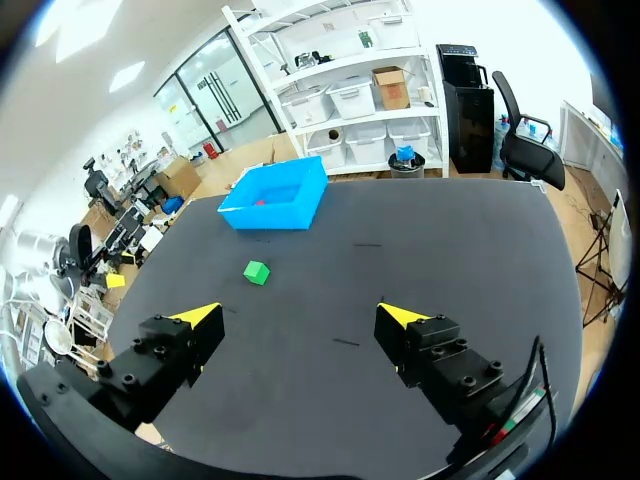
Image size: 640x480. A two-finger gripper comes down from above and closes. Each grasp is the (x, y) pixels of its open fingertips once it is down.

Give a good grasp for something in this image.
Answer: [[250, 287], [266, 263]]

